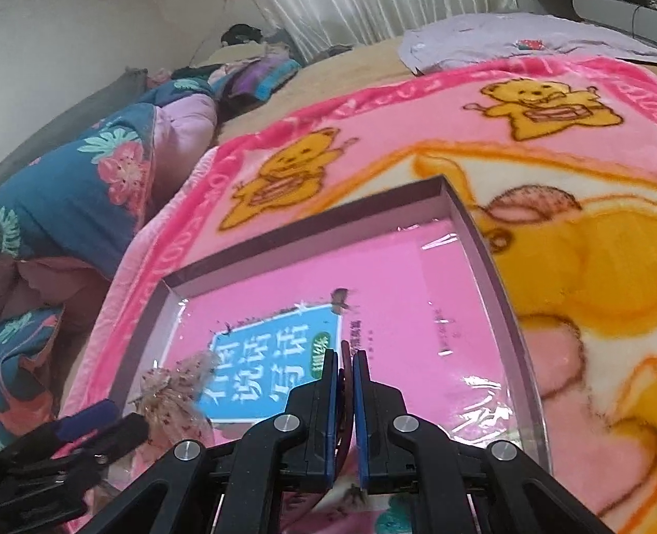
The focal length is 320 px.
From the look of it, the spot at (432, 50) is 26.2 inches from the camera.
From the look of it, the spot at (225, 368) is 9.0 inches from the camera.
From the look of it, the spot at (157, 363) is 10.8 inches from the camera.
From the look of it, the spot at (190, 218) is 19.8 inches from the camera.
